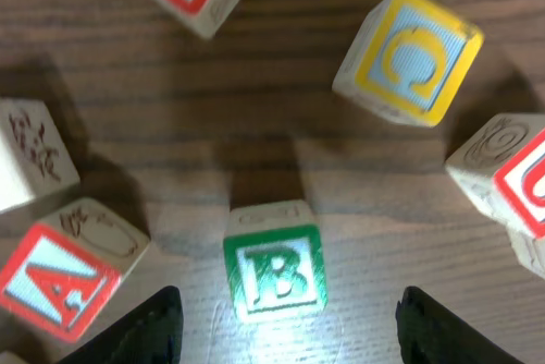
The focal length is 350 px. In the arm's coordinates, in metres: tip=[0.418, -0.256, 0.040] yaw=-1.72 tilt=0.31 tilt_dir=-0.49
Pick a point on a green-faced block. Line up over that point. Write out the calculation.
Green-faced block: at (274, 254)
Where the gripper would land: (279, 282)
Offset right in the image ≈ -0.001 m
Offset up in the image ≈ 0.009 m
Image right, in the arm's axes = (cos(yaw), sin(yaw)) = (cos(-1.72), sin(-1.72)) = (-0.149, -0.989)
Image up, in the arm's axes = (-sin(yaw), cos(yaw)) = (0.989, -0.149)
Move = offset right × image right + offset up × image up = -0.001 × (-0.149, -0.989) + 0.009 × (0.989, -0.149) = (0.009, 0.000) m
Goal = tip + move = (0.418, -0.256) + (0.009, 0.000) = (0.427, -0.256) m
Distance to move = √(0.009² + 0.000²) = 0.009 m
Already lined up (within 0.02 m)? 0.009 < 0.02, so yes
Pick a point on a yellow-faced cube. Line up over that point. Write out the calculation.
Yellow-faced cube: at (417, 45)
Where the gripper would land: (279, 282)
Offset right in the image ≈ 0.039 m
Offset up in the image ≈ 0.071 m
Image right, in the arm's axes = (cos(yaw), sin(yaw)) = (cos(-1.72), sin(-1.72)) = (-0.149, -0.989)
Image up, in the arm's axes = (-sin(yaw), cos(yaw)) = (0.989, -0.149)
Move = offset right × image right + offset up × image up = 0.039 × (-0.149, -0.989) + 0.071 × (0.989, -0.149) = (0.064, -0.049) m
Goal = tip + move = (0.418, -0.256) + (0.064, -0.049) = (0.482, -0.305) m
Distance to move = √(0.064² + (-0.049)²) = 0.081 m
Already lined up (within 0.02 m)? 0.081 ≥ 0.02, so no
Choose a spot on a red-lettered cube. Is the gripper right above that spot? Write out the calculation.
Red-lettered cube: at (525, 169)
Where the gripper would land: (279, 282)
Offset right in the image ≈ 0.077 m
Offset up in the image ≈ 0.036 m
Image right, in the arm's axes = (cos(yaw), sin(yaw)) = (cos(-1.72), sin(-1.72)) = (-0.149, -0.989)
Image up, in the arm's axes = (-sin(yaw), cos(yaw)) = (0.989, -0.149)
Move = offset right × image right + offset up × image up = 0.077 × (-0.149, -0.989) + 0.036 × (0.989, -0.149) = (0.024, -0.082) m
Goal = tip + move = (0.418, -0.256) + (0.024, -0.082) = (0.442, -0.338) m
Distance to move = √(0.024² + (-0.082)²) = 0.085 m
Lined up (within 0.02 m)? 0.085 ≥ 0.02, so no
